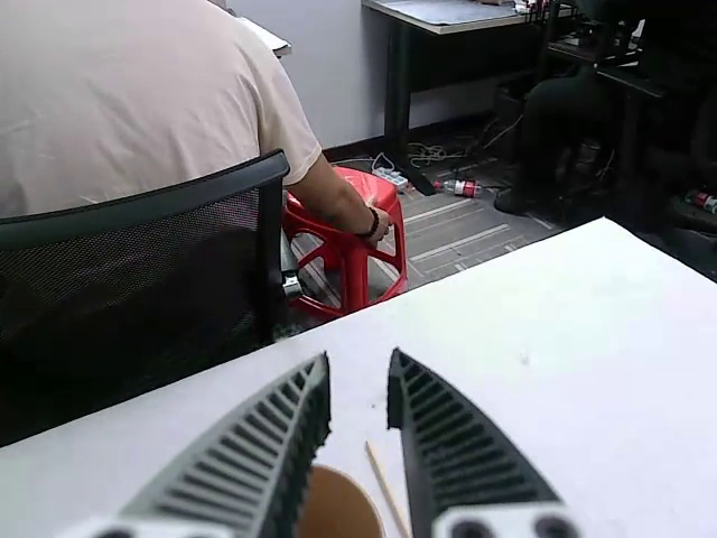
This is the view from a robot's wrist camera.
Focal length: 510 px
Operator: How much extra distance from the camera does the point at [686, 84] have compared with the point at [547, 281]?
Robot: 0.81 metres
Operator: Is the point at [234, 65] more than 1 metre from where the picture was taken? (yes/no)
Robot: no
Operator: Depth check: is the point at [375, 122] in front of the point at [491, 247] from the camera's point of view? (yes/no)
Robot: no
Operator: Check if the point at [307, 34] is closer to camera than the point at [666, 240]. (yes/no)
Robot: no
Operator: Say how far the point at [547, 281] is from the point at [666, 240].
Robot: 1.34 metres
